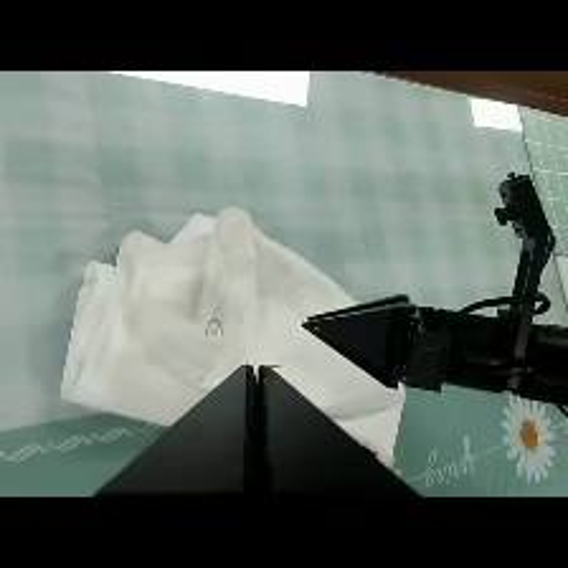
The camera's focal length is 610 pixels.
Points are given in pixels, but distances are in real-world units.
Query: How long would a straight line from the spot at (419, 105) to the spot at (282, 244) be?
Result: 13.1 in
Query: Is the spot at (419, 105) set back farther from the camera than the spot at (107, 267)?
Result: yes
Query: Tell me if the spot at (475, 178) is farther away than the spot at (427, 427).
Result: yes
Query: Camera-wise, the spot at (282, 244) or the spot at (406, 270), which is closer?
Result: the spot at (282, 244)
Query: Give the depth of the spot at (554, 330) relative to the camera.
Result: 15.8 in
